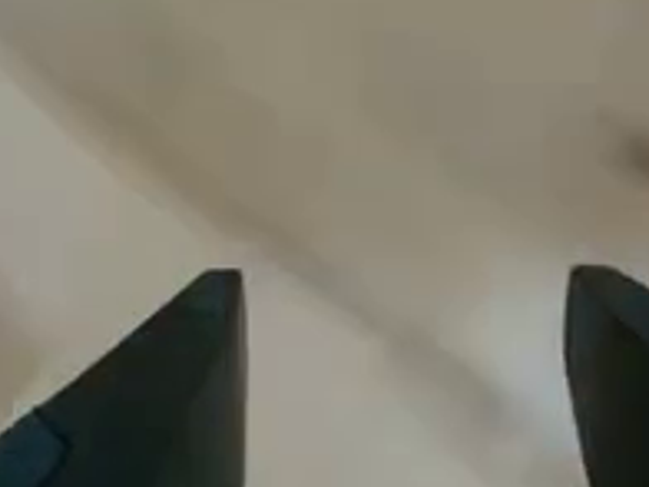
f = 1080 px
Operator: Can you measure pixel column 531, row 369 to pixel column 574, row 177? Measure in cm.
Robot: approx. 4.5 centimetres
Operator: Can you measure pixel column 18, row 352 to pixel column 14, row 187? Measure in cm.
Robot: approx. 4.3 centimetres
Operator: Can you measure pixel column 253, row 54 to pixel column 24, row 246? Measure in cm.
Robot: approx. 7.9 centimetres
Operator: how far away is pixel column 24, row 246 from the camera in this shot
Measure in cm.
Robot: approx. 28.0 centimetres
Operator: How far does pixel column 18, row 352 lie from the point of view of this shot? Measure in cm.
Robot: approx. 28.4 centimetres
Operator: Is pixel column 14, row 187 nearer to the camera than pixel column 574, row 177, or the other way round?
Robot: pixel column 574, row 177
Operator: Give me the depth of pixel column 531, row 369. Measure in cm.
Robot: approx. 24.9 centimetres
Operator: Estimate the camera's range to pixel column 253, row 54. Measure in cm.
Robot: approx. 25.9 centimetres
